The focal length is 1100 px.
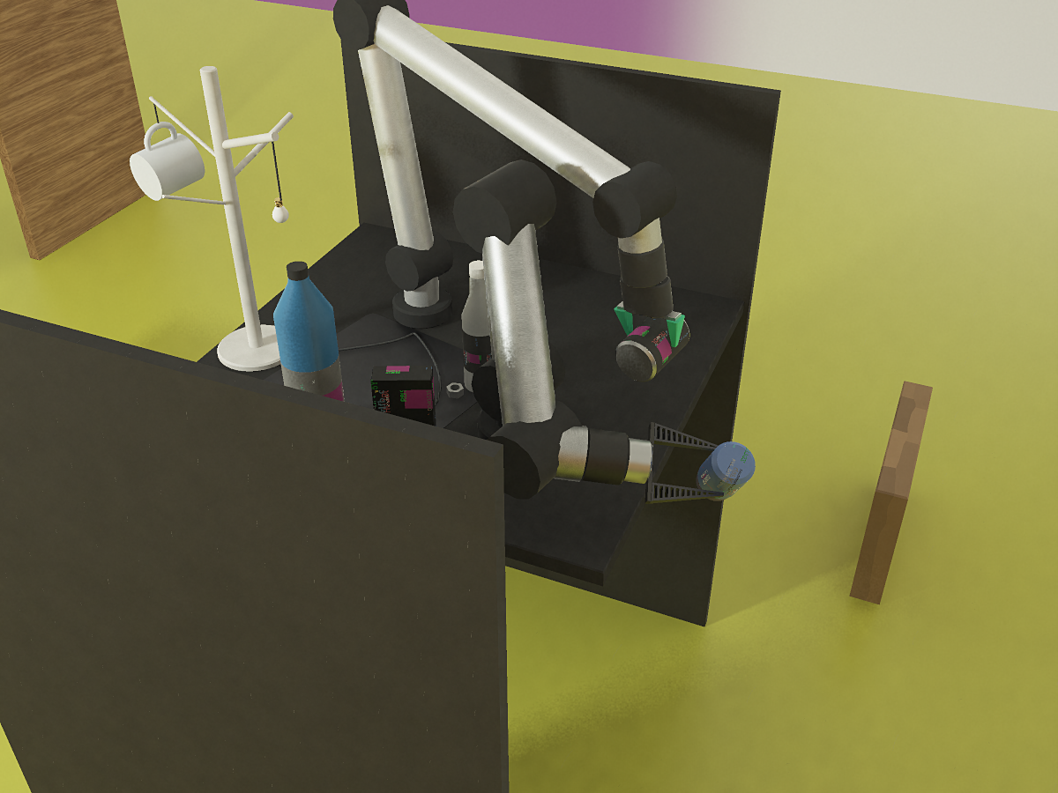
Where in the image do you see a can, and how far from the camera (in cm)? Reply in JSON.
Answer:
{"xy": [648, 349], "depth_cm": 165.6}

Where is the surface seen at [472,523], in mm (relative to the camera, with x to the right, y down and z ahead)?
(-53, 118, 1015)

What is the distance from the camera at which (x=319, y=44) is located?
6099mm

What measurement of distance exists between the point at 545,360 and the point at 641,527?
111.9 centimetres

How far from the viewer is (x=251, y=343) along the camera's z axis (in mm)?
1938

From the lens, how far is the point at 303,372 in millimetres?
1634

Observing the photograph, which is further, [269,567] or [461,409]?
[461,409]

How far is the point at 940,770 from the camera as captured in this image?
7.580 feet

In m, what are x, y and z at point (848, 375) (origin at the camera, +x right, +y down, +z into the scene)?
(1.018, -0.066, 3.489)

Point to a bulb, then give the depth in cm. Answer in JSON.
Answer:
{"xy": [279, 211], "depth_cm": 170.3}

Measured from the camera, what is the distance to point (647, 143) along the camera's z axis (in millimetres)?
2003

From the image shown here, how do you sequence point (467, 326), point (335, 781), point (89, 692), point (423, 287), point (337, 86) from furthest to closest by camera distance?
point (337, 86), point (423, 287), point (467, 326), point (89, 692), point (335, 781)

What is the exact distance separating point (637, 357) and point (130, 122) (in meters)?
3.38

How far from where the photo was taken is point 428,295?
2.00 m

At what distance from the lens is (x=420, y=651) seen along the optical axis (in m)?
1.16

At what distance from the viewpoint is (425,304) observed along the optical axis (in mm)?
2014

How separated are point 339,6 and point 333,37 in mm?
4731

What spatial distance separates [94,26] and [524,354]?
130.75 inches

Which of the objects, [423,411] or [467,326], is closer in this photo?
[423,411]
